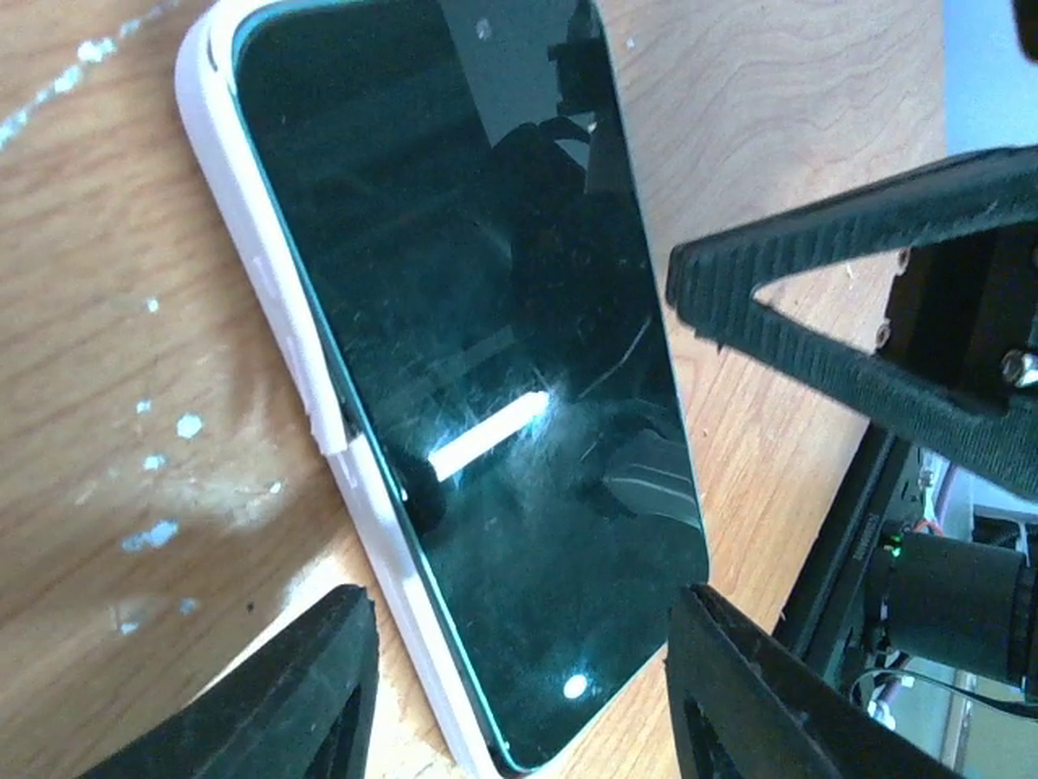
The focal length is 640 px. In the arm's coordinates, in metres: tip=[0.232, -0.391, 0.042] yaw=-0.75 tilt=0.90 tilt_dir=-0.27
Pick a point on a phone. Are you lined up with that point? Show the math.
Phone: pixel (416, 163)
Spot straight below the gripper: (431, 589)
Offset right in the picture ≈ -0.004 m
Offset up in the picture ≈ 0.070 m
Picture right, in the arm's axes = (cos(yaw), sin(yaw)) = (cos(-0.75), sin(-0.75)) = (0.732, -0.682)
Picture up, in the arm's axes = (-sin(yaw), cos(yaw)) = (0.682, 0.732)
Move = offset right × picture right + offset up × picture up = -0.004 × (0.732, -0.682) + 0.070 × (0.682, 0.732) = (0.045, 0.054) m
Target = tip + move = (0.232, -0.391) + (0.045, 0.054) = (0.277, -0.337) m
Length of the move = √(0.045² + 0.054²) = 0.070 m
Lined up (within 0.02 m)? 0.070 ≥ 0.02, so no
